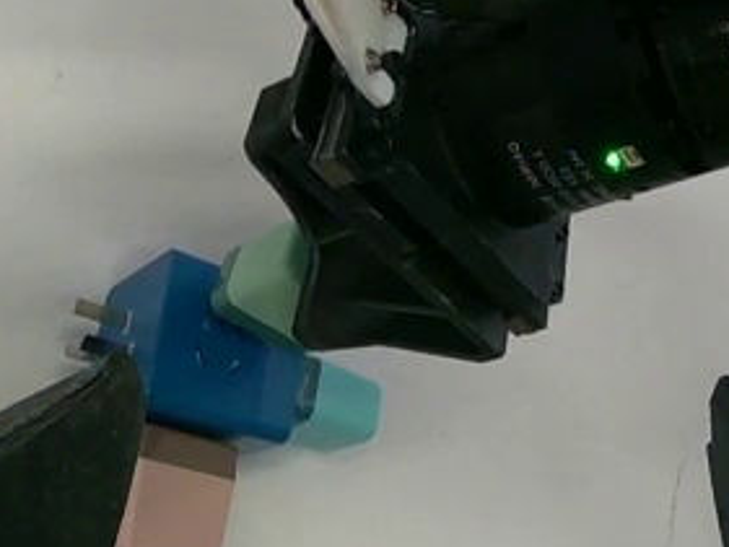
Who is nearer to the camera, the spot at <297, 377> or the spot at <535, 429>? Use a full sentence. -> Looking at the spot at <297, 377> and the spot at <535, 429>, what sits nearer the lens is the spot at <297, 377>.
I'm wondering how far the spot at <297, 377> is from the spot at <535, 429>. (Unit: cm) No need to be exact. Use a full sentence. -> Measured point to point, the spot at <535, 429> and the spot at <297, 377> are 19 cm apart.
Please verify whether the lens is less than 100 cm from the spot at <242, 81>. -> Yes.
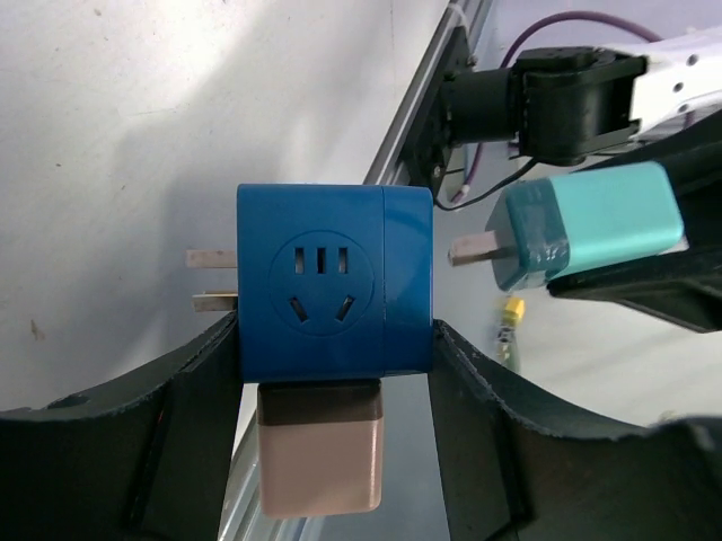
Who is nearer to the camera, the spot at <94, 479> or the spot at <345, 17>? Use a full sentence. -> Looking at the spot at <94, 479> and the spot at <345, 17>, what sits nearer the lens is the spot at <94, 479>.
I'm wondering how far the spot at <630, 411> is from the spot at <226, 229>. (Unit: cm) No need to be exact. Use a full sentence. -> Measured point to point, the spot at <226, 229> and the spot at <630, 411> are 92 cm apart.
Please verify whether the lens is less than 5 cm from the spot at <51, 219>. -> No.
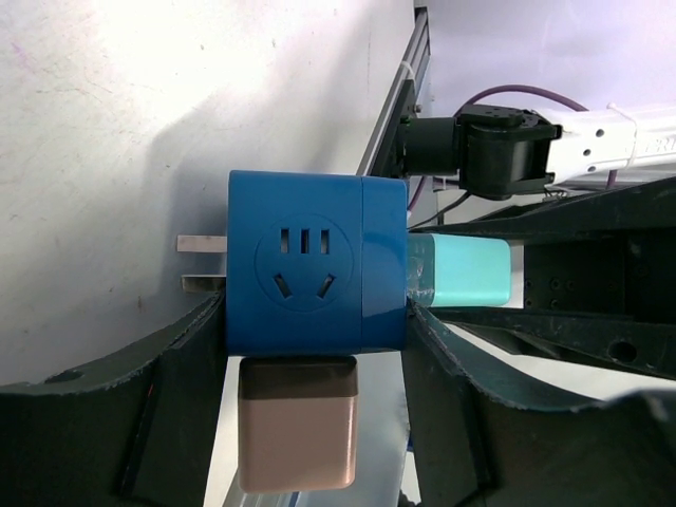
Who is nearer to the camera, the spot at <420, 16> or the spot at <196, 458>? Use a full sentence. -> Looking at the spot at <420, 16> and the spot at <196, 458>, what sits nearer the lens is the spot at <196, 458>.
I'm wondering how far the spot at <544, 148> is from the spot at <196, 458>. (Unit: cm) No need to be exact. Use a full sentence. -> Measured point to point, the spot at <196, 458> and the spot at <544, 148> are 39 cm apart.
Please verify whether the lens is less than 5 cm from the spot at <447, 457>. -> No.
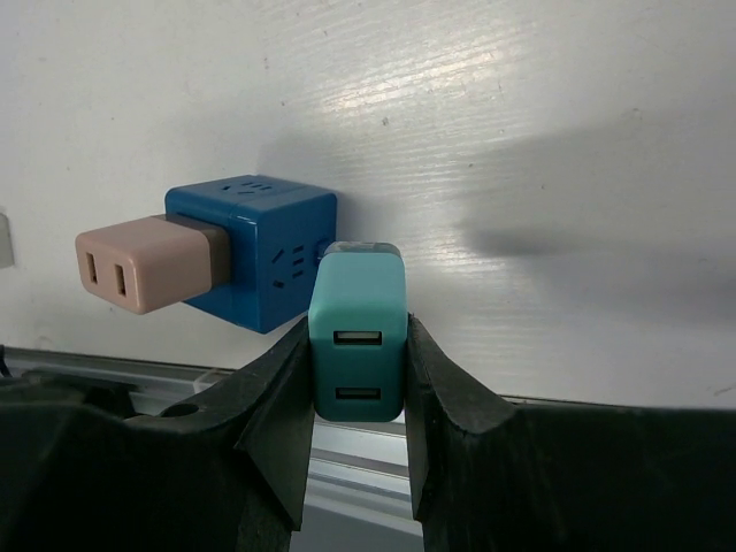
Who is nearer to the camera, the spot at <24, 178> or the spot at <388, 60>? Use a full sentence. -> Looking at the spot at <24, 178> and the spot at <388, 60>, what sits nearer the lens is the spot at <388, 60>.
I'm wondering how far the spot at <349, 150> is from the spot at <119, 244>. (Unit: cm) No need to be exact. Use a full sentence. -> Measured point to point, the spot at <119, 244> and the spot at <349, 150> are 11 cm apart.
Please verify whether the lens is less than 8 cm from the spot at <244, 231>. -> No.
